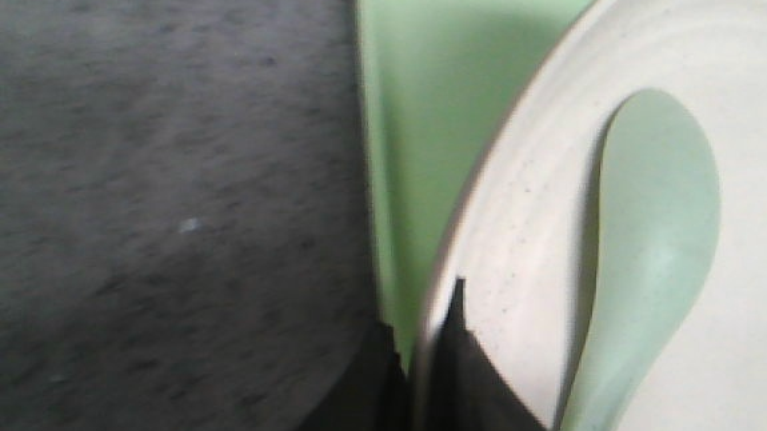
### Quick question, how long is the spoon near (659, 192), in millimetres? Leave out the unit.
85

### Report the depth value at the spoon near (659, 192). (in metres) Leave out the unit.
0.183

